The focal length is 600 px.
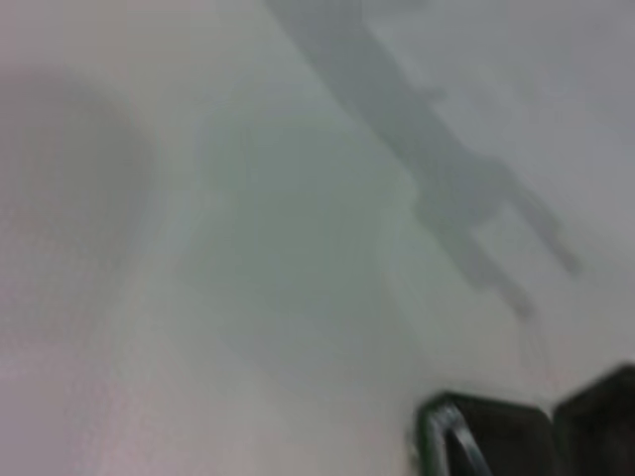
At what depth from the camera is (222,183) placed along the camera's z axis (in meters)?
0.281

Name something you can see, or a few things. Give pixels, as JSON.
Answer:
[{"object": "case", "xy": [515, 435]}, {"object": "glasses", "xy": [462, 442]}]

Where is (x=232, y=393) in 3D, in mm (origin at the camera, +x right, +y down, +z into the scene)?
(-36, 60, 237)

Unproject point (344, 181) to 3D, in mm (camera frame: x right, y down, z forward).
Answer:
(11, -30, 317)

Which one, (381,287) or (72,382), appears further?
(381,287)

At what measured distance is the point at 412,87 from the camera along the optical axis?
388mm

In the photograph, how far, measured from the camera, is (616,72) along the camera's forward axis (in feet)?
1.779

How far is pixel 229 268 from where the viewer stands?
26.2 centimetres

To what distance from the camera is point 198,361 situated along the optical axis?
9.30 inches

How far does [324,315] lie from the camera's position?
0.272m

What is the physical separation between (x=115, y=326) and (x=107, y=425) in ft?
0.119

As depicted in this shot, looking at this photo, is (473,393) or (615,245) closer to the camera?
(473,393)

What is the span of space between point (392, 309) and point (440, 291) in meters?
0.034

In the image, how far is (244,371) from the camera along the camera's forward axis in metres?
0.243

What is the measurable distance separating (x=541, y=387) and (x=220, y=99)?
21.8cm

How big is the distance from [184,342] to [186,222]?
55 millimetres

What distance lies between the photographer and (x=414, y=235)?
0.321 metres
